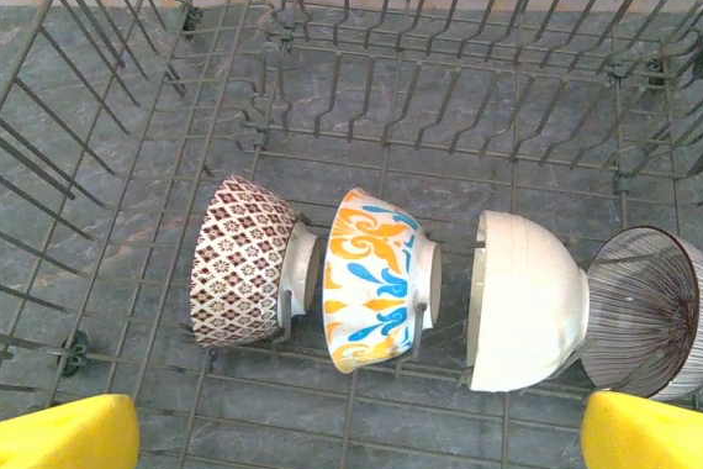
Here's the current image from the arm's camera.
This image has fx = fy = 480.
> In this image, is the brown-and-white patterned bowl at (242,270) narrower than 2 in?
(A) No
(B) Yes
(A) No
